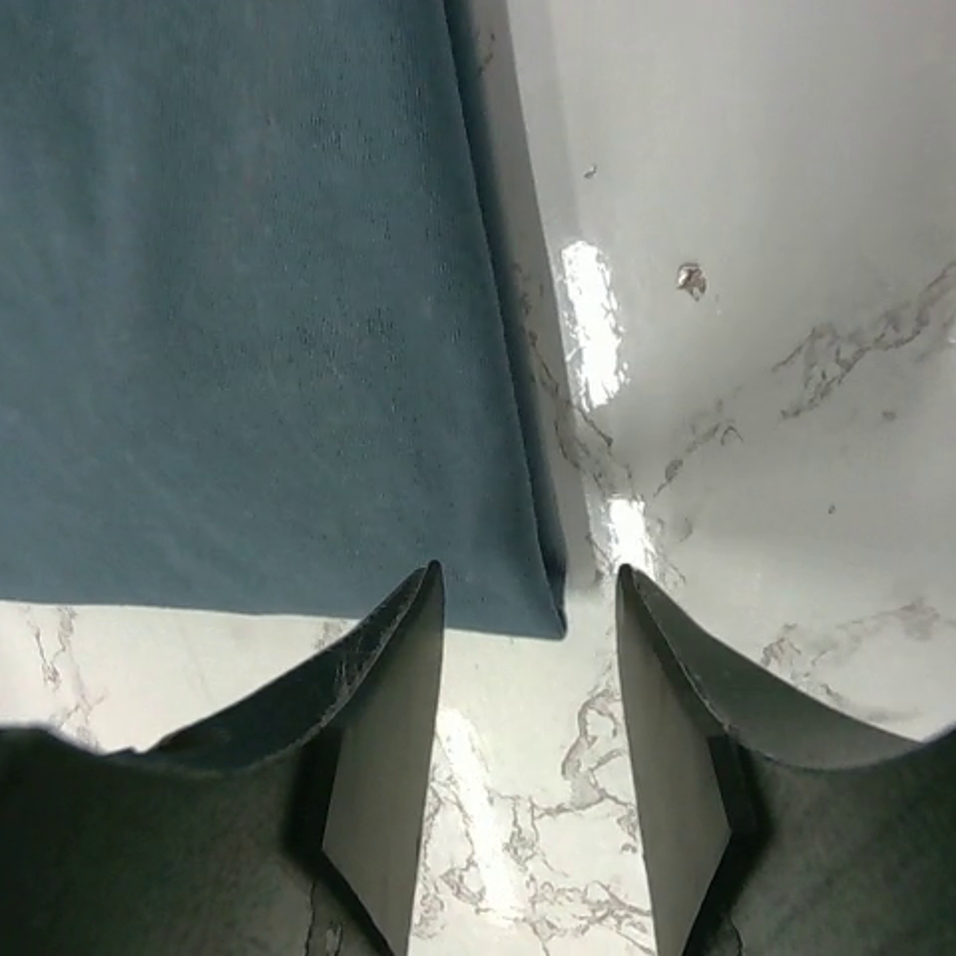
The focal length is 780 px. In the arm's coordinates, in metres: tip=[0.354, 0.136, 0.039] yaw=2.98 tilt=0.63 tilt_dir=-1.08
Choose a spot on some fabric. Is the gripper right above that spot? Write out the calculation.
Fabric: pixel (208, 363)
Spot straight below the gripper: (578, 533)
Gap right in the picture: about -0.087 m
Gap up in the picture: about 0.034 m
Picture right, in the arm's axes = (cos(yaw), sin(yaw)) = (cos(2.98), sin(2.98)) = (-0.987, 0.161)
Picture up, in the arm's axes = (-sin(yaw), cos(yaw)) = (-0.161, -0.987)
Move = gap right * picture right + gap up * picture up = -0.087 * (-0.987, 0.161) + 0.034 * (-0.161, -0.987) = (0.080, -0.048) m
Goal = tip + move = (0.354, 0.136) + (0.080, -0.048) = (0.434, 0.088) m
Distance to move = sqrt(0.080^2 + (-0.048)^2) = 0.093 m
Lined up (within 0.02 m)? 0.093 >= 0.02, so no
